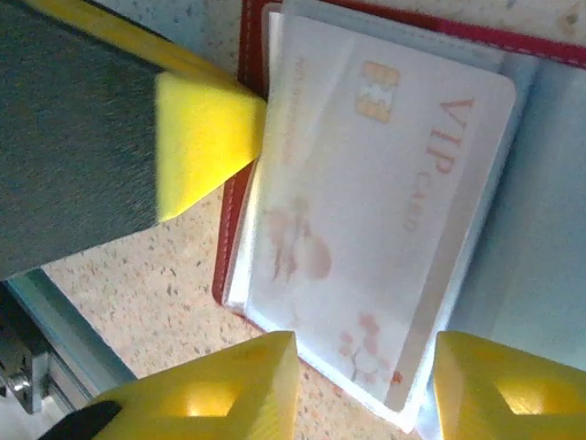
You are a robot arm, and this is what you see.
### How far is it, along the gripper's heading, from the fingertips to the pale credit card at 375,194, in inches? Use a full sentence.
Projected onto the approach axis, the distance from the fingertips to the pale credit card at 375,194 comes to 0.8 inches.

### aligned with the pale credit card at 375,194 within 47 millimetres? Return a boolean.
true

